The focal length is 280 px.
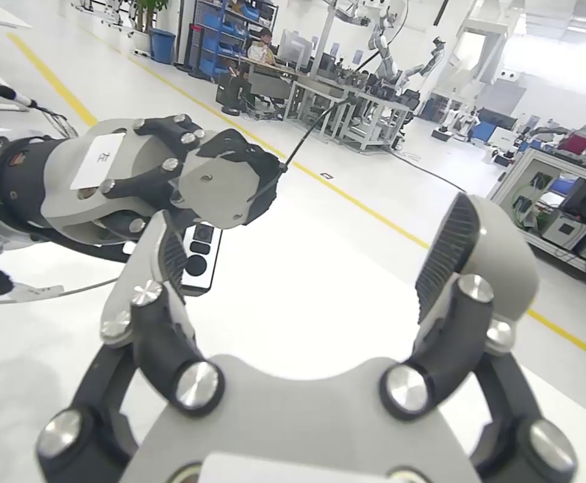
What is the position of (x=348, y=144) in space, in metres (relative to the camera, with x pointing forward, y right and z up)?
(4.029, 0.864, 1.524)

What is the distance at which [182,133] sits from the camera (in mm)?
154

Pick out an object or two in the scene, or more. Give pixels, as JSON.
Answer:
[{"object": "zip tie", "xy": [299, 145]}]

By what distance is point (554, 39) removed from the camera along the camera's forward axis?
4.215 metres

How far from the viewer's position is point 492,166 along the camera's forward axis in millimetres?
4956

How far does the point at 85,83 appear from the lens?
2.741 meters

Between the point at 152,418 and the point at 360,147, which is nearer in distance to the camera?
the point at 152,418

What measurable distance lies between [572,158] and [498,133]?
3.440 m

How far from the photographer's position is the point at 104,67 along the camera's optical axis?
10.995ft

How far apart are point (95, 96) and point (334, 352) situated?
3.332 metres

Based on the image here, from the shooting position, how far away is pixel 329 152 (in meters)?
3.415

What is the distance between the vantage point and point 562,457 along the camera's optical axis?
59 millimetres

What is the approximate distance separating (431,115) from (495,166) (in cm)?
175.4

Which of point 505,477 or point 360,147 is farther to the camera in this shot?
point 360,147

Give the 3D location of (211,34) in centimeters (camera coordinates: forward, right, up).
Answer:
(396.0, -133.5, 336.5)

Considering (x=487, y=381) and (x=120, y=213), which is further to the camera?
(x=120, y=213)

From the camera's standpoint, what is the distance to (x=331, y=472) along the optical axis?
0.051 m

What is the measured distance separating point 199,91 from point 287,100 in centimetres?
133.8
